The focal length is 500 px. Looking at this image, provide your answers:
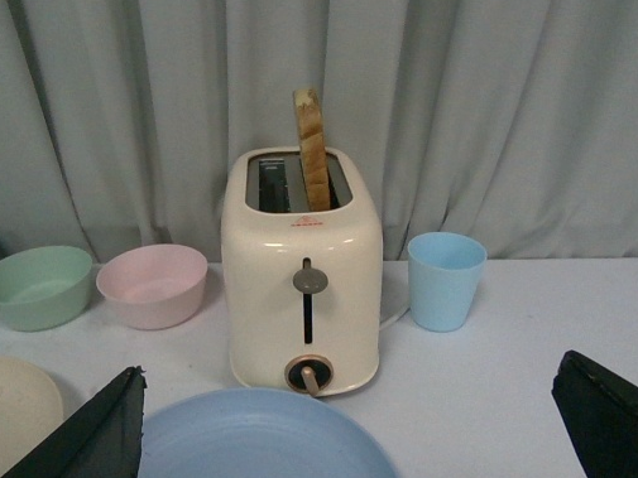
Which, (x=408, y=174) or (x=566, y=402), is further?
(x=408, y=174)

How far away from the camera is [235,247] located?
0.37 metres

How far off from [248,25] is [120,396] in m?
0.46

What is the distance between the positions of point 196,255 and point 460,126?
322 millimetres

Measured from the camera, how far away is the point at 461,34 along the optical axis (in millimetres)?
489

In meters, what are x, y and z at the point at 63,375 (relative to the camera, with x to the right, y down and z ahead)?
(-0.241, 0.129, 0.456)

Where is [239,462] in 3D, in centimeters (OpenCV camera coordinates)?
(-6.0, 16.8, 36.8)

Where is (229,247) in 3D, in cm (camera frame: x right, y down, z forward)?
(-6.7, 0.7, 37.5)

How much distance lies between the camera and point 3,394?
0.42 metres

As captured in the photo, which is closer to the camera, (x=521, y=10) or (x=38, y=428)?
(x=38, y=428)

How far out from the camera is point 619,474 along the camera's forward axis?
82mm

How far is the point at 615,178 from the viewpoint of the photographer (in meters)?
0.58

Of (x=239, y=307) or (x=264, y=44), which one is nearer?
(x=239, y=307)

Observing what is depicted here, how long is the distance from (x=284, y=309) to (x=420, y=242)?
0.698 feet

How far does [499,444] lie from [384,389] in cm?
10.2

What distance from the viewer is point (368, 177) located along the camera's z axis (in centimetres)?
55.7

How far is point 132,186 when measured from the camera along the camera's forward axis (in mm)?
551

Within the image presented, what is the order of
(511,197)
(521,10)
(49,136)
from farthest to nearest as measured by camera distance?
(511,197) > (49,136) > (521,10)

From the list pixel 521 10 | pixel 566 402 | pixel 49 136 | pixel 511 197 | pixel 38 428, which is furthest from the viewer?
pixel 511 197

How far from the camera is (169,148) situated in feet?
1.74

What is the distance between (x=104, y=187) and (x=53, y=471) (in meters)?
0.54

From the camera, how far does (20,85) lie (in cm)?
48.4

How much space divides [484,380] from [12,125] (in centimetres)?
53.2
